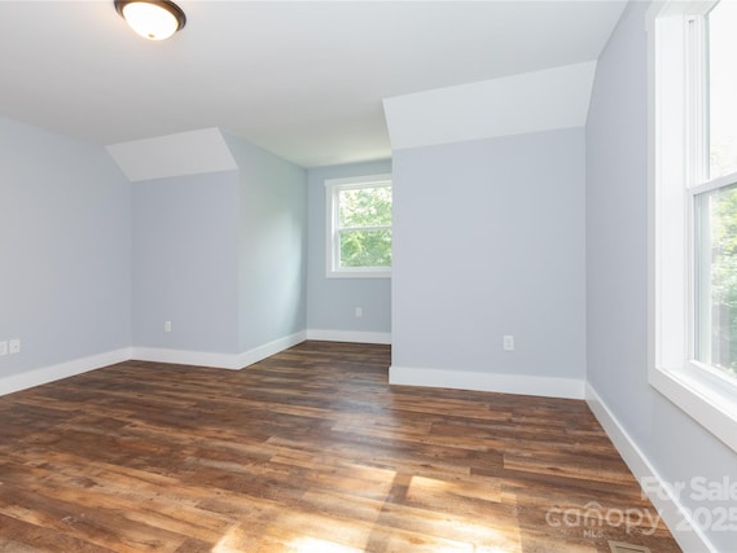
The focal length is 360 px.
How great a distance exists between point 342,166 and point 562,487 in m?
4.23

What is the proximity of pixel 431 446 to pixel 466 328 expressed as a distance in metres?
1.20

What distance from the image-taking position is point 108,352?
3861 mm

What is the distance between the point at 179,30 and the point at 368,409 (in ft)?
8.62

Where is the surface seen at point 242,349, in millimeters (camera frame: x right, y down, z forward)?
(-1312, 757, 3749)

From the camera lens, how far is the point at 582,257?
2.78 metres

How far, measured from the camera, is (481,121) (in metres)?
2.87

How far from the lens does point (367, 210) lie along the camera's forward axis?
4907 millimetres

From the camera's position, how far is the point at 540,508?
153 centimetres

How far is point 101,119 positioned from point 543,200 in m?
3.84

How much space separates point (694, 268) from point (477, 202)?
1.70 m

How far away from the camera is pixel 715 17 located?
1.35 metres

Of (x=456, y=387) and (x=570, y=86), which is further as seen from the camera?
(x=456, y=387)

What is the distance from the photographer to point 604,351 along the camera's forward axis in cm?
230

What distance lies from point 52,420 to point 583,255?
3.97 m

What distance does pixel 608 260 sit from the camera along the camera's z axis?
2.20m

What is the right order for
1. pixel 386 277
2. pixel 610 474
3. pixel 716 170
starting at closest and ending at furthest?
pixel 716 170 → pixel 610 474 → pixel 386 277

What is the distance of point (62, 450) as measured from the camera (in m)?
2.03

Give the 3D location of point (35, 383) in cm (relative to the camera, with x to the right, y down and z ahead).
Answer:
(-299, 96, 318)

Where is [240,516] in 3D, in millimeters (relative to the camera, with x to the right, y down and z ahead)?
(-529, 988, 1482)

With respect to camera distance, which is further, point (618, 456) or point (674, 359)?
point (618, 456)

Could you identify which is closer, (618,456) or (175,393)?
(618,456)

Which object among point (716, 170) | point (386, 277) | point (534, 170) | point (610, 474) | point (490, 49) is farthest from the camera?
point (386, 277)
